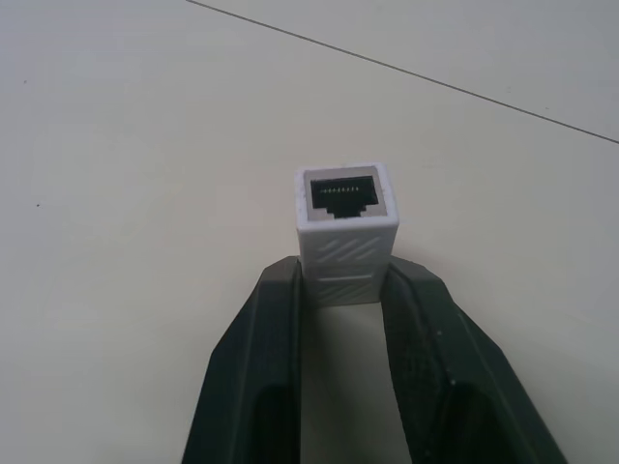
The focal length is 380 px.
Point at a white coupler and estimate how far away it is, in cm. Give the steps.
Pixel: (345, 231)
Endpoints: (298, 239), (397, 230)
Apparent span = sqrt((397 - 298)^2 + (239 - 230)^2) = 99 px
Actual span ≈ 2.0 cm
Depth = focal length * actual span / apparent span = 380 * 2.0 / 99 = 7.7 cm
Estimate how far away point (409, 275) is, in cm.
8.0
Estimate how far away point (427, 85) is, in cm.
17.3
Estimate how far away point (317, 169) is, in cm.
8.2
